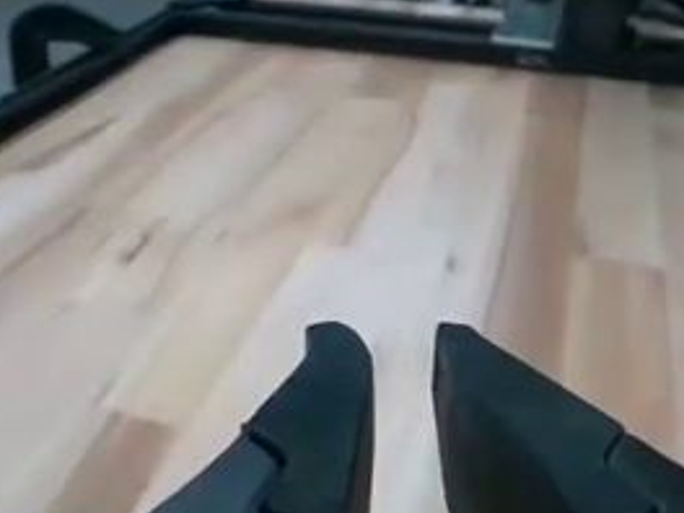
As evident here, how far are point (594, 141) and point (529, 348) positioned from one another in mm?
207

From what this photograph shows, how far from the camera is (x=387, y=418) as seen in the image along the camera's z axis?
0.294 meters

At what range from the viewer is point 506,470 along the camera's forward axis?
0.077 meters

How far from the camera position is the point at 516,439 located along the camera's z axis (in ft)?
0.245

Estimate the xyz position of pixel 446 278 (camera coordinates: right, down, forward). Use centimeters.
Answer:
(4.5, 0.9, 36.7)

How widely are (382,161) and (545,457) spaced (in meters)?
0.400

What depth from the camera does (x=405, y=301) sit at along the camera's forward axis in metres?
0.351

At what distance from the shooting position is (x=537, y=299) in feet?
1.164

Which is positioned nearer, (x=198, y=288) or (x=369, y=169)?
(x=198, y=288)

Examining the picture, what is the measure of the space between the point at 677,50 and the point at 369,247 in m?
0.346

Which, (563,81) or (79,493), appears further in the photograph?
(563,81)

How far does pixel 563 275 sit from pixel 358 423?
0.308m

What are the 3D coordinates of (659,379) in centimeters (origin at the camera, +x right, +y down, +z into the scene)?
(11.7, 4.5, 31.2)

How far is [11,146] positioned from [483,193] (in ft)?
0.876

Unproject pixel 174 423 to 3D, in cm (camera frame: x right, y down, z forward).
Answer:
(-5.7, 5.7, 28.9)

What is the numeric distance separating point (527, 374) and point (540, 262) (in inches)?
11.68

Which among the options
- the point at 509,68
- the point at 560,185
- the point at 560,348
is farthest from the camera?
the point at 509,68

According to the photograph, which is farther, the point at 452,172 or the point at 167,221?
the point at 452,172

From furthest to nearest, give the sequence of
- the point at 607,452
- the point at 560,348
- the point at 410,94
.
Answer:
the point at 410,94, the point at 560,348, the point at 607,452

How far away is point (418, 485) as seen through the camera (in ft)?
0.879

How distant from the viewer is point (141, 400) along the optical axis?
29.9 cm

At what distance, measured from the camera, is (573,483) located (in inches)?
2.62

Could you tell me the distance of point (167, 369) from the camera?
0.313m
